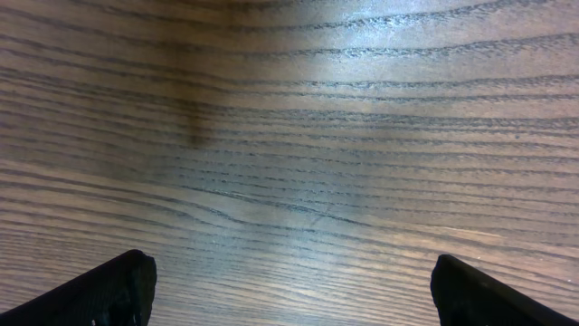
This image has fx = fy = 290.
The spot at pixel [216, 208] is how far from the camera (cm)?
14

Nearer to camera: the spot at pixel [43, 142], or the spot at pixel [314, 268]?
spot at pixel [43, 142]

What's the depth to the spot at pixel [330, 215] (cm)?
14

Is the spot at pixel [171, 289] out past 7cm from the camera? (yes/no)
yes

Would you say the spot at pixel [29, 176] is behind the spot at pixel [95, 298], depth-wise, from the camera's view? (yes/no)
yes

